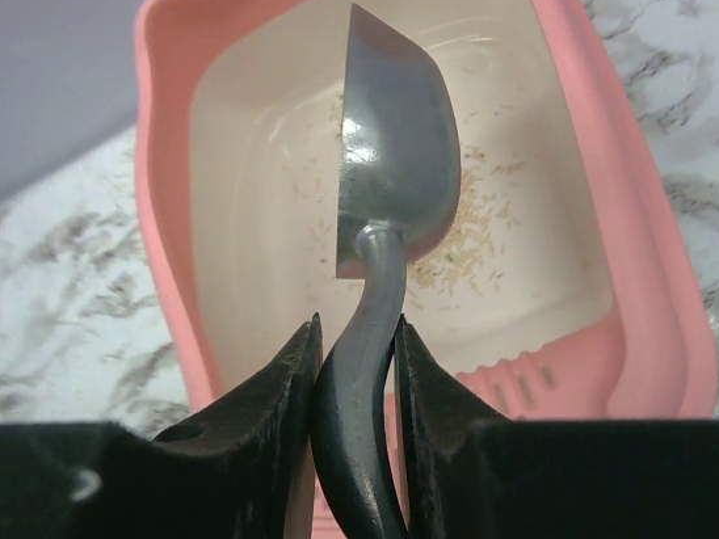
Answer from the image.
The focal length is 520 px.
Estimate how far point column 564, row 358 lies from point column 19, row 238 in the physical scene. No need to be exact.
Answer:
562 mm
Estimate how far point column 634, row 390 lies from point column 311, row 37 in the physical scene. No need to be exact.
Answer:
331 mm
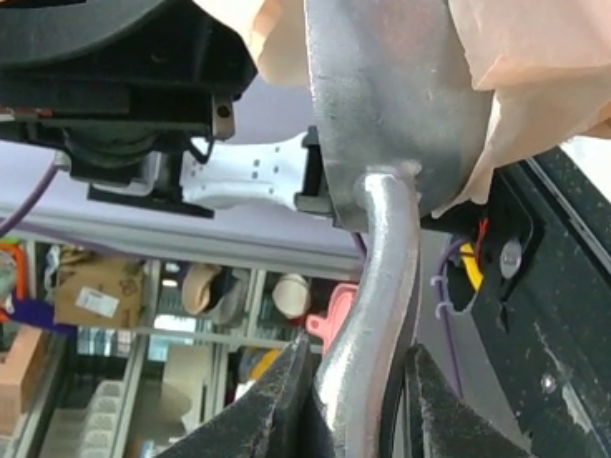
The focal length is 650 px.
Estimate how far point column 326, row 85 lies from point column 35, row 362 in the physical scene. No need to be exact.
Answer:
2608 mm
Estimate how far point column 472, row 7 lies from point column 78, row 67 in the physical scene. No need to be exact.
Answer:
179 mm
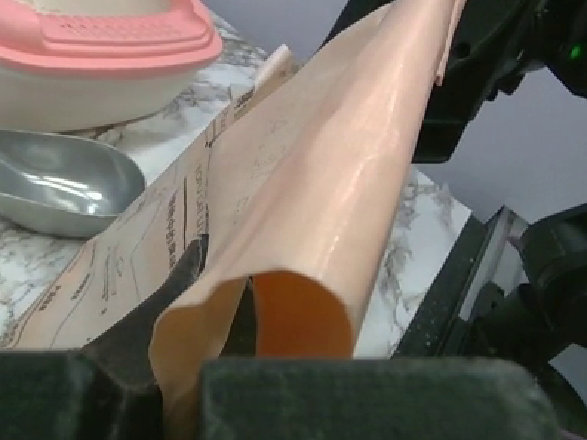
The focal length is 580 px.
Estimate how far point column 49, row 67 lies from point column 171, row 92 in the physical scene. No need to be exact.
Answer:
162 mm
Estimate how far point column 372, row 308 lies from point column 202, row 43 in the physical scene. No need to be exact.
Answer:
276 mm
